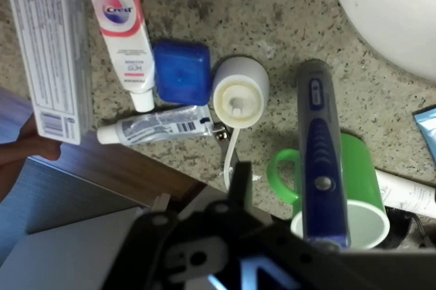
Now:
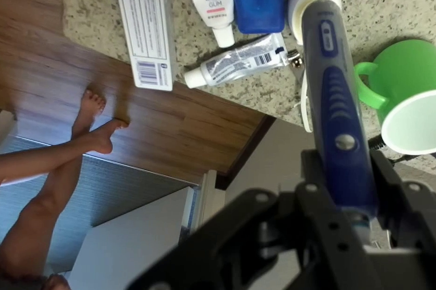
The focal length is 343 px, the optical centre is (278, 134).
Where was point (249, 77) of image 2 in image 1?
[172, 140]
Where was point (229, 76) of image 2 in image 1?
[147, 138]
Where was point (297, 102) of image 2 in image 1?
[222, 171]
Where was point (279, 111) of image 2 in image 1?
[204, 176]
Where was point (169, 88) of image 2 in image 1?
[77, 142]
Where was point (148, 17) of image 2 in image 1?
[53, 71]
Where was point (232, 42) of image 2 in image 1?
[151, 107]
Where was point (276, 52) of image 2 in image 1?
[201, 121]
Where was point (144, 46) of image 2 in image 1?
[49, 99]
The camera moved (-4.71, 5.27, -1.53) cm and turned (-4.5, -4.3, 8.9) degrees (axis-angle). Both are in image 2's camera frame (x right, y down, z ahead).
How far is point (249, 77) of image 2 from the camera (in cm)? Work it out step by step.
Match in image 1: (172, 140)
Lens distortion: small
Corrected for the turn = (172, 140) rotated by (4.5, 4.3, -8.9) degrees = (200, 127)
Disparity in y = 127 − 77 = 50 px
Pixels from centre = 127 − 134 = -7 px
Depth = (focal length × move down − pixels from centre × move ahead) ÷ disparity = (343 × 5.27 − (-7) × (-1.53)) ÷ 50 = (1807.61 − 10.71) ÷ 50 = 1796.9 ÷ 50 = 35.9 cm
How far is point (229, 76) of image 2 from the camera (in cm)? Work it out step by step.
Match in image 1: (147, 138)
Lens distortion: small
Corrected for the turn = (147, 138) rotated by (4.5, 4.3, -8.9) degrees = (176, 129)
Disparity in x = 176 − 229 = -53 px
Pixels from centre = 176 − 278 = -102 px
Depth = (focal length × move right − pixels from centre × move ahead) ÷ disparity = (343 × (-4.71) − (-102) × (-1.53)) ÷ (-53) = (-1615.53 − 156.06) ÷ (-53) = -1771.59 ÷ (-53) = 33.4 cm
